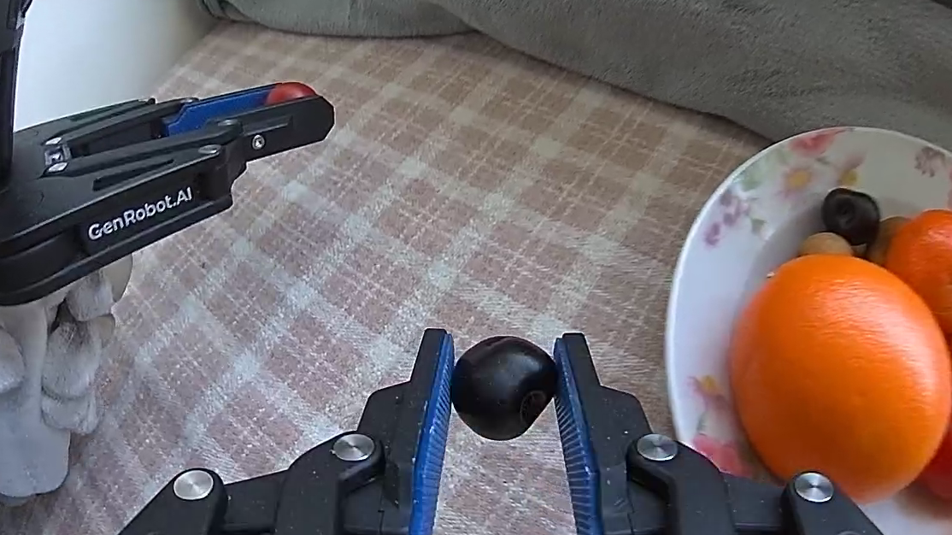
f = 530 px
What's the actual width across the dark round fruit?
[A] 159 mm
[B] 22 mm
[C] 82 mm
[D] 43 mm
B
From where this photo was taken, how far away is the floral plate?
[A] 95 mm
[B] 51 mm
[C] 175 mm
C
